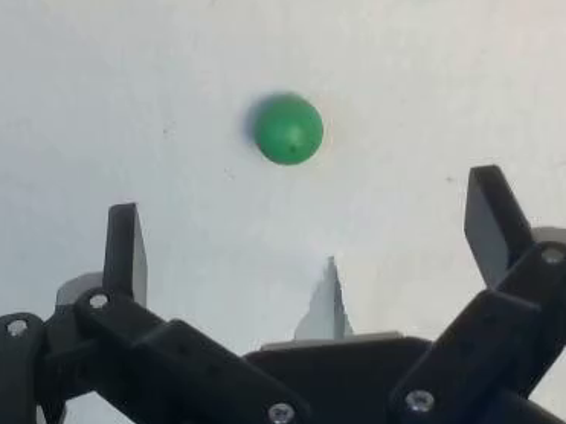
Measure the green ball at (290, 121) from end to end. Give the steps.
Real size ≈ 4.3 cm
Endpoints: (261, 152), (310, 102)
Size in the image = √((310 − 261)² + (152 − 102)²) = 70 px
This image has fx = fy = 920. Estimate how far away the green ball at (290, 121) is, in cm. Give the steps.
Depth = focal length × real size / size in the image = 920 × 4.3 / 70 = 56.5 cm
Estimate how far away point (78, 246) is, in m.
0.697
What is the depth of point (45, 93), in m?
0.601
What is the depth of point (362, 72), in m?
0.586
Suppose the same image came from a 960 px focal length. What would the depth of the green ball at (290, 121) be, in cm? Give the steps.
Depth = focal length × real size / size in the image = 960 × 4.3 / 70 = 59.0 cm
